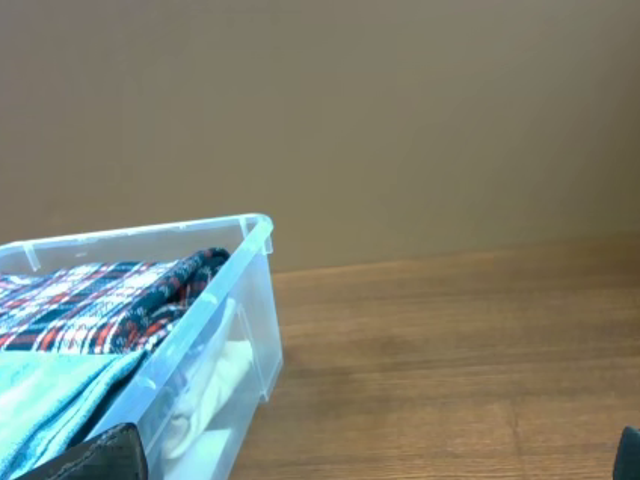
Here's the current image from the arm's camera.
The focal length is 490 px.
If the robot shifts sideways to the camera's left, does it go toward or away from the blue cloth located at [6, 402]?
Toward
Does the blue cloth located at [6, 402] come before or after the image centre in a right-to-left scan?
After
